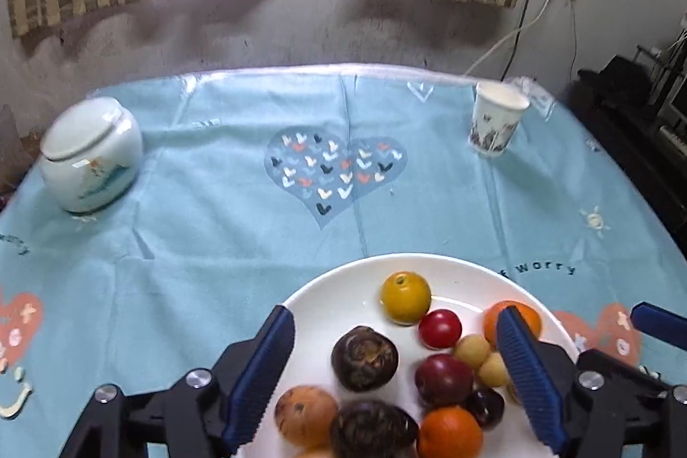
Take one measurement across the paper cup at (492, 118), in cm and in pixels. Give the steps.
Actual size ~ 6.0 cm
Edge pixels: (472, 116), (519, 122)
Size in the image = sqrt((519 - 472)**2 + (122 - 116)**2) = 47 px
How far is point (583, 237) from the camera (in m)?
0.367
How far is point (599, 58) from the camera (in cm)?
108.9
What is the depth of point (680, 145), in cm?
82.3
